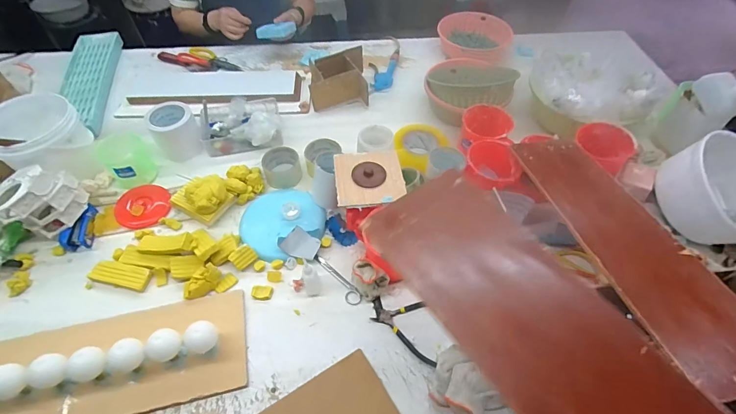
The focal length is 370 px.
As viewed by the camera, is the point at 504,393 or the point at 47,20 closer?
the point at 504,393

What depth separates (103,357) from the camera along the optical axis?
23.93 inches

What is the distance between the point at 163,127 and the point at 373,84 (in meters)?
0.582

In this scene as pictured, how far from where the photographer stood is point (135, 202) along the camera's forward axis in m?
0.842

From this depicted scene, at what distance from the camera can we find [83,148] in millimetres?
835

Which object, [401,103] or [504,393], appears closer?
[504,393]

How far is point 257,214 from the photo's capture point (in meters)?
0.826

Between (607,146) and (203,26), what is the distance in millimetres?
1306

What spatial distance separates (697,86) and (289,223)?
1.001 metres

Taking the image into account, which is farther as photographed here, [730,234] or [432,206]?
[730,234]

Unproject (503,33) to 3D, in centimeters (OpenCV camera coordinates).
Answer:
(45.2, -57.6, 124.1)

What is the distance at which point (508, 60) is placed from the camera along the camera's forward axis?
1198mm

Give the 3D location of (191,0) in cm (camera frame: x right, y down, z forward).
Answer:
(-60.9, -71.2, 128.9)

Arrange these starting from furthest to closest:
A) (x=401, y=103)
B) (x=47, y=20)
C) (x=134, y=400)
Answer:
(x=47, y=20) → (x=401, y=103) → (x=134, y=400)

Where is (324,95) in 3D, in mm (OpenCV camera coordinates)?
(-121, -307, 1027)

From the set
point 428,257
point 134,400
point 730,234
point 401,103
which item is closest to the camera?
point 428,257

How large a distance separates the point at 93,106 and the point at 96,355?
750mm

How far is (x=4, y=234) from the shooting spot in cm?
75.9

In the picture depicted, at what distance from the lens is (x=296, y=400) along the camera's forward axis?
61.3 centimetres

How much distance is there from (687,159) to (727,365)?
467mm

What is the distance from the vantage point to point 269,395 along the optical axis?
0.622 metres

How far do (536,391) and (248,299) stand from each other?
54.1 cm

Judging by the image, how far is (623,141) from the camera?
84.3 cm
